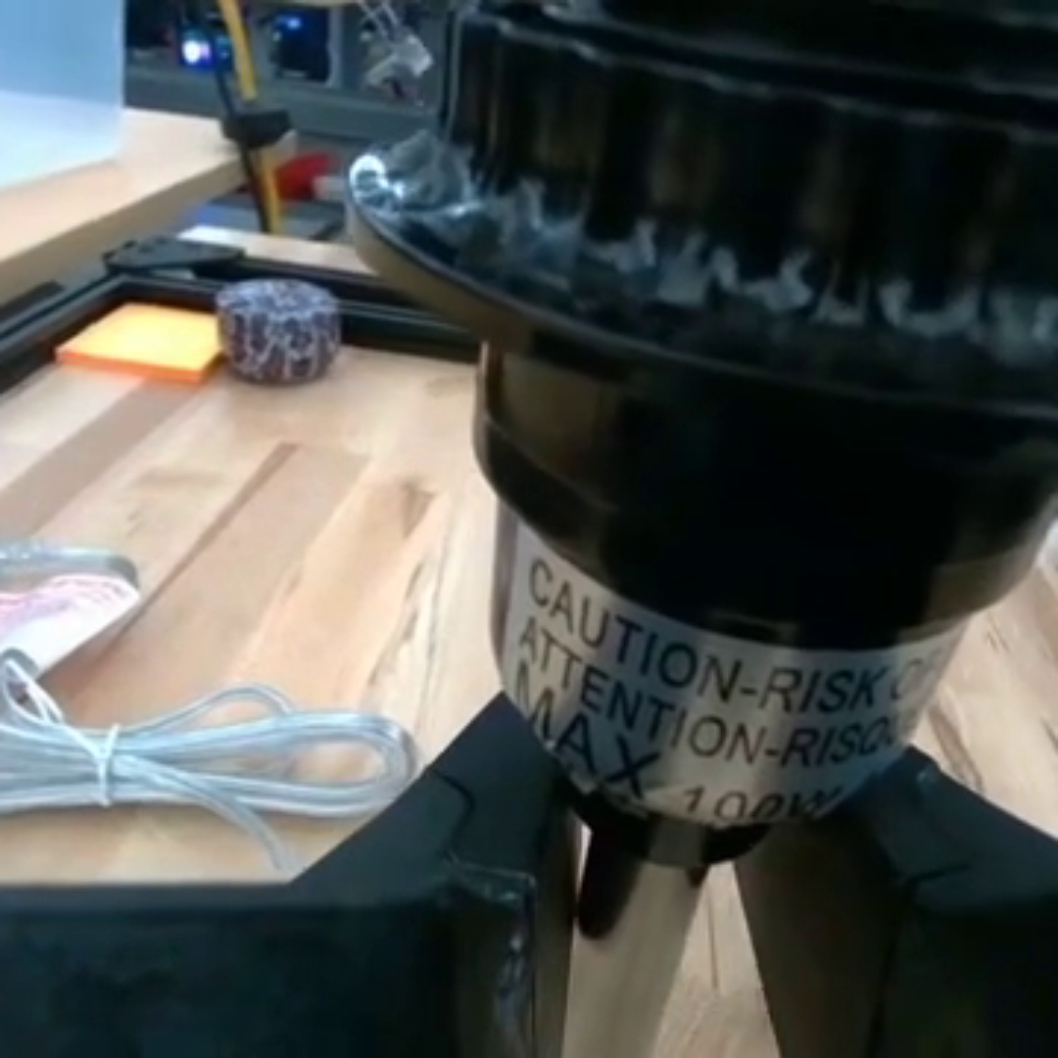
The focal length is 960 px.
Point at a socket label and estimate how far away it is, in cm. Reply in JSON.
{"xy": [724, 730], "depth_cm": 6.6}
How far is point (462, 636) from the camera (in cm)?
29.5
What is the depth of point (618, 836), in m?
0.077
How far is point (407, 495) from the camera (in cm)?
34.9
